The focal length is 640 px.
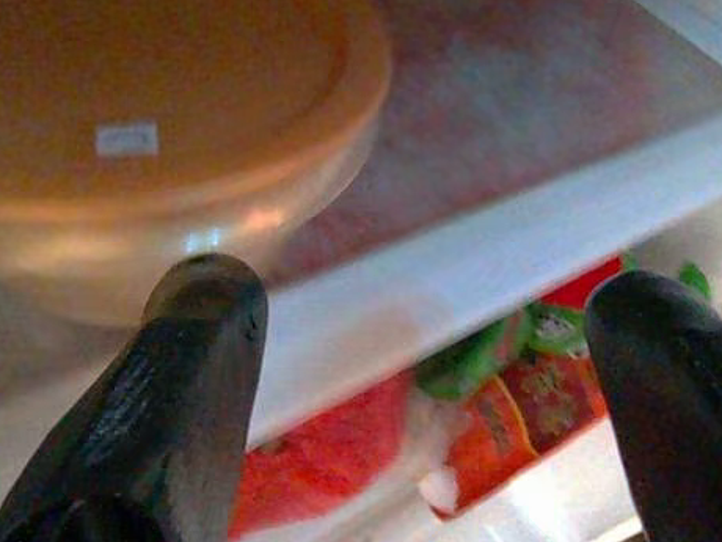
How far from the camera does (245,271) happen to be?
0.099 meters

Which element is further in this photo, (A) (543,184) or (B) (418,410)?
(B) (418,410)

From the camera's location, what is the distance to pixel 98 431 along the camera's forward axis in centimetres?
6.3

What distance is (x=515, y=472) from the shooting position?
388 millimetres

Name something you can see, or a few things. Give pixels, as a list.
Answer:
- brown lid (113, 96)

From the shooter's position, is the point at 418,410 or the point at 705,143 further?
the point at 418,410

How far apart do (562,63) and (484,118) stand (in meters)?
0.066

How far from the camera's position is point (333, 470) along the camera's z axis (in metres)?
0.306

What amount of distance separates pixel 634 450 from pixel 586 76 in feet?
0.737

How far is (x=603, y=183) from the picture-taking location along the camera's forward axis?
0.741ft

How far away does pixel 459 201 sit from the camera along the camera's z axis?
203mm

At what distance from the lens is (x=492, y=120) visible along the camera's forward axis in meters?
0.236

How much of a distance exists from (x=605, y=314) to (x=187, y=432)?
6.8 cm

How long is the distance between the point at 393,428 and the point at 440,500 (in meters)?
0.076

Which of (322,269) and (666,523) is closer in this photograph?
(666,523)

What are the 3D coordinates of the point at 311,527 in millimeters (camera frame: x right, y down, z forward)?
(-26, 135, 339)

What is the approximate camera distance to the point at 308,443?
29.9 centimetres

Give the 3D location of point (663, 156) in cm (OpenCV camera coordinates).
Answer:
(11.8, -4.5, 24.4)
